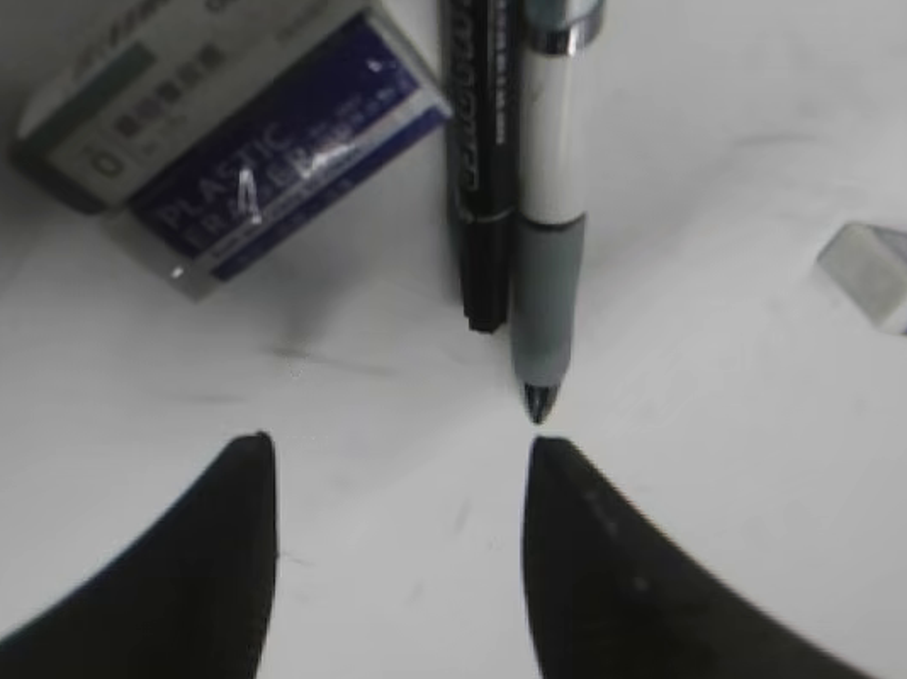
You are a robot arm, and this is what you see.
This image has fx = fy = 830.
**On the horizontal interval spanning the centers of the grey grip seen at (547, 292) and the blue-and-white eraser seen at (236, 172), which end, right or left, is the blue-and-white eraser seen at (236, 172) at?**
Left.

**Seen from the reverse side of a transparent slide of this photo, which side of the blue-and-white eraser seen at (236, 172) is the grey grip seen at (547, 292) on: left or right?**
Left.

